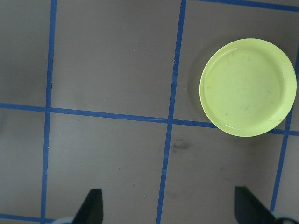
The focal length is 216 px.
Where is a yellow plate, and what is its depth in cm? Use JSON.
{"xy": [247, 86], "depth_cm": 42.2}
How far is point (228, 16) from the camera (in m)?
0.41
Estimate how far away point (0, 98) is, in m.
0.42
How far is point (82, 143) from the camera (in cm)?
43.6
